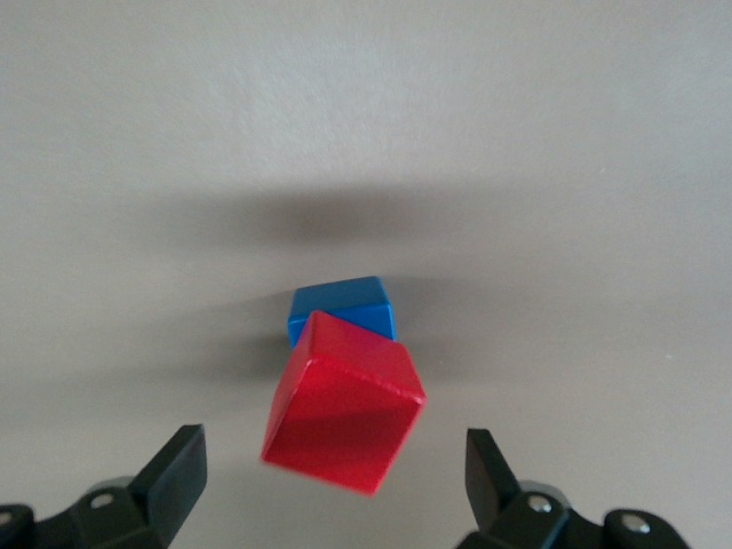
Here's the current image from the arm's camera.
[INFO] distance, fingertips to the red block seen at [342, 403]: 0.5in.
